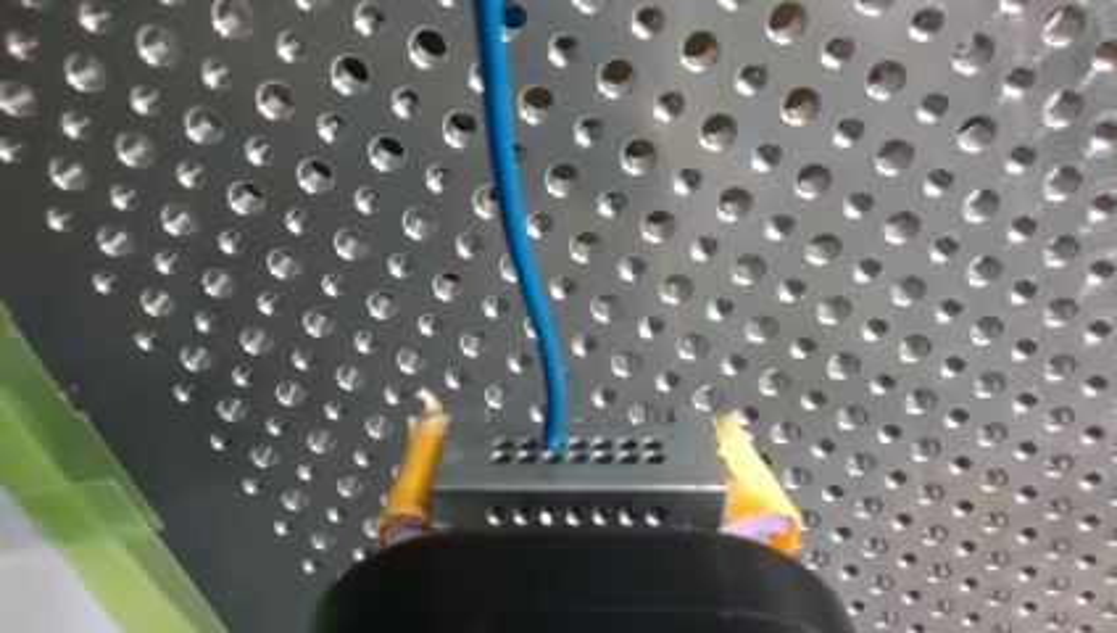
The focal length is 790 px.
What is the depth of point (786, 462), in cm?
25.6
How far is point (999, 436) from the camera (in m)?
0.252
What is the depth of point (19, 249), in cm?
21.6
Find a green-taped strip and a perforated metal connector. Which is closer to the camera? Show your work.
Green-taped strip: at (64, 478), depth ≈ 26.2 cm
Perforated metal connector: at (630, 478), depth ≈ 11.1 cm
Depths: 11.1 < 26.2
Closer: perforated metal connector
